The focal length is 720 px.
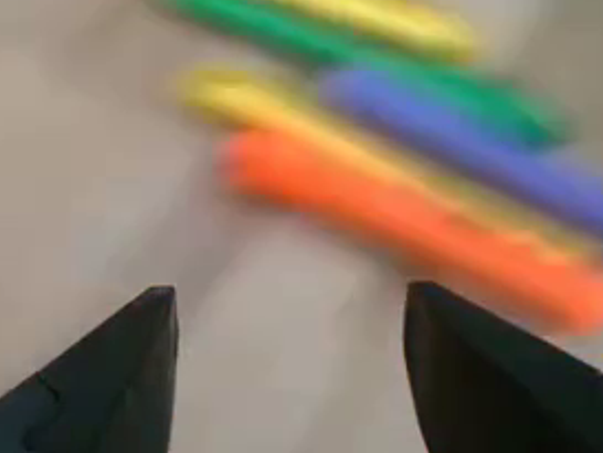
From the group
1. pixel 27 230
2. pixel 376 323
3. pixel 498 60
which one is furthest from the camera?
pixel 498 60

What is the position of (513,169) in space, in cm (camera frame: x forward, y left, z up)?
(22.9, -6.4, 1.8)

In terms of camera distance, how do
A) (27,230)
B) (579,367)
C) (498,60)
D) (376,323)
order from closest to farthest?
(579,367) → (27,230) → (376,323) → (498,60)

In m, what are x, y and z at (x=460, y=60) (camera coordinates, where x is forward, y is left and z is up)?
(0.246, -0.052, 0.056)

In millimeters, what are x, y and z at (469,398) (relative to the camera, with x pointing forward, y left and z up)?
(88, -19, -20)

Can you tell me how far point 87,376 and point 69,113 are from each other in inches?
5.29

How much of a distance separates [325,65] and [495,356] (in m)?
0.160

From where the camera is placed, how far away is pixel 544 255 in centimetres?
22.3

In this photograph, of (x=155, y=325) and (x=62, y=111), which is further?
(x=62, y=111)

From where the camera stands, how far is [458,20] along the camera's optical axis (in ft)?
0.843

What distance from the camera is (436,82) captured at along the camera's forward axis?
23.3 centimetres

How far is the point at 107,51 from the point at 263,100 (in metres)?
0.048

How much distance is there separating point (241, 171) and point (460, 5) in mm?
113

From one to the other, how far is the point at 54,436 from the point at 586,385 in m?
0.053

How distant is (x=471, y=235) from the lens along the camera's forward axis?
0.703 feet

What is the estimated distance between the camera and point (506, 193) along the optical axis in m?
0.234

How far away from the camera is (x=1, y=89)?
0.187 metres

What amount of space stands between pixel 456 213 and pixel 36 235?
118mm

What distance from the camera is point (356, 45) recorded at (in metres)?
0.231

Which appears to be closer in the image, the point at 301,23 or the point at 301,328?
the point at 301,328

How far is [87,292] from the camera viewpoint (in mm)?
179

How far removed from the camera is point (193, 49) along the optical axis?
213mm

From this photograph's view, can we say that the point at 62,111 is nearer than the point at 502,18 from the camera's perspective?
Yes
